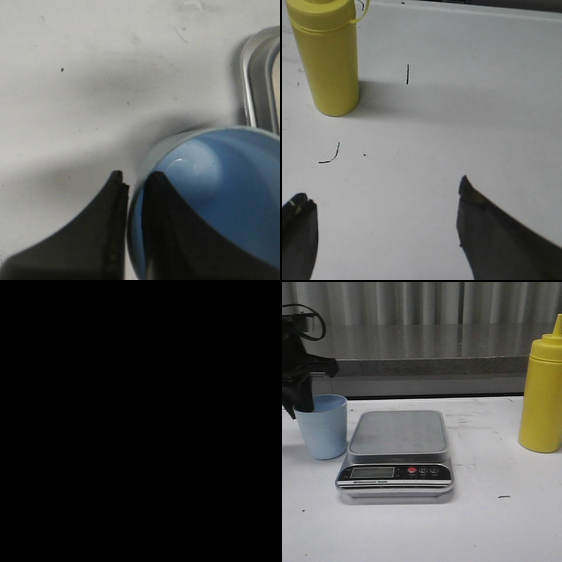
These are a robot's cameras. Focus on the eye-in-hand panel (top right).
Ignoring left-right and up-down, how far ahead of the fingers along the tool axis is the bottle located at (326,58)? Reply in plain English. 8 in more.
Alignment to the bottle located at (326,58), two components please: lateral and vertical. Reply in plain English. 2 in left and 2 in up in the end effector's frame.
